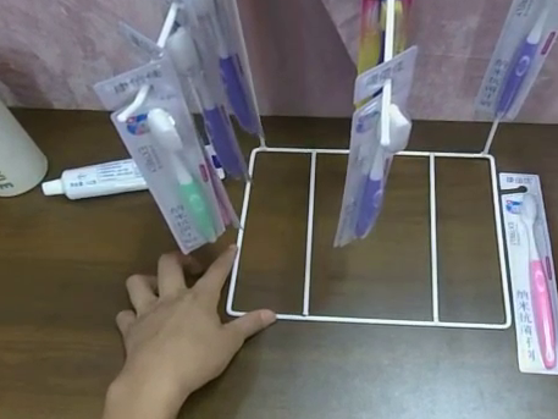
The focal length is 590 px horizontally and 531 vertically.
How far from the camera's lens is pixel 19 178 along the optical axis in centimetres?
62.9

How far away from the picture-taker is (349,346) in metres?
0.515

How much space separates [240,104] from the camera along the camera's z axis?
0.515 metres

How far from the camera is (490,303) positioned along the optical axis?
0.524 m

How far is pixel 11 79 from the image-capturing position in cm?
67.0

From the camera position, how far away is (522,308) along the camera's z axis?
0.519m

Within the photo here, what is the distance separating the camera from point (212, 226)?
1.545 ft

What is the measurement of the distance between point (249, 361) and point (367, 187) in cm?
22.0

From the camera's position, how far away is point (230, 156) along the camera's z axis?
48.8 cm

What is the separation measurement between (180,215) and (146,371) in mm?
124

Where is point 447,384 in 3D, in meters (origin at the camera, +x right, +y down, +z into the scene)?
(0.144, 0.165, 0.490)

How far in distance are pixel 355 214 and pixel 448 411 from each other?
20.3 cm

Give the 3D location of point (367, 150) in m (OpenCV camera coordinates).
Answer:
(0.056, -0.041, 0.369)

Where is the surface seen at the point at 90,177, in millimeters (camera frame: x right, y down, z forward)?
(-191, -35, 615)

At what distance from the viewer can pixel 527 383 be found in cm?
48.5
